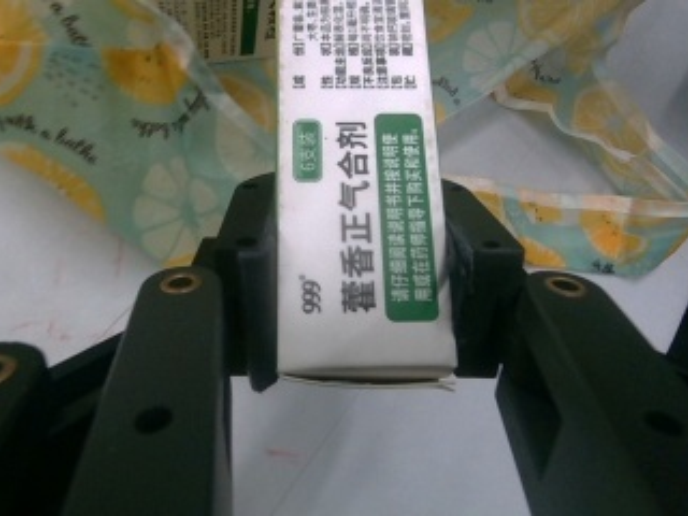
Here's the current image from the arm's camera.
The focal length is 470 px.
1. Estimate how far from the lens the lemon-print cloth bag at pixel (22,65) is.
0.135 m
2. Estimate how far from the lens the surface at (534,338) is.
0.076 m
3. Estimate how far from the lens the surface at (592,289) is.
0.083 m
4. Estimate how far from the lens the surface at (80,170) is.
0.153 m
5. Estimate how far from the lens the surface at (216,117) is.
0.160 m
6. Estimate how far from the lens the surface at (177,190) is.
0.165 m
